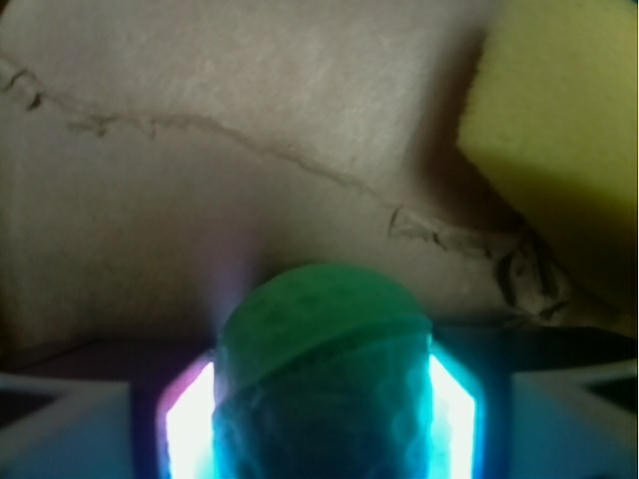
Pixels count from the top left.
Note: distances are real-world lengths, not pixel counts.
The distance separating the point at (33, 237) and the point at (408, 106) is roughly 0.087 m.
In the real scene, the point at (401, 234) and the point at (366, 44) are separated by 0.042 m, point to point.
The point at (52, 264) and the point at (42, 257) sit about 0.003 m from each other.
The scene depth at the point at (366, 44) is 0.068 m.
